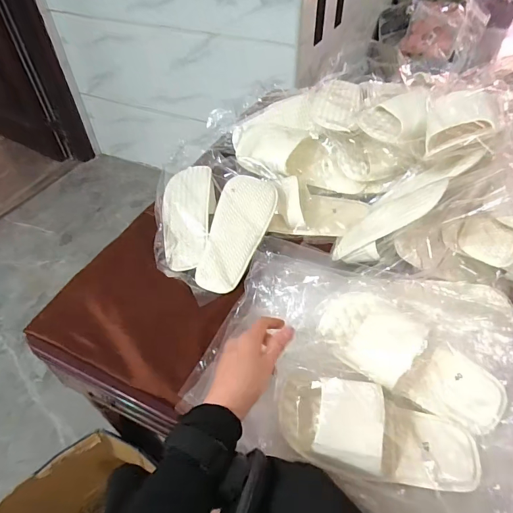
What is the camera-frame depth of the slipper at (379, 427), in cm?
40.8
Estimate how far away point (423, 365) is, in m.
0.42
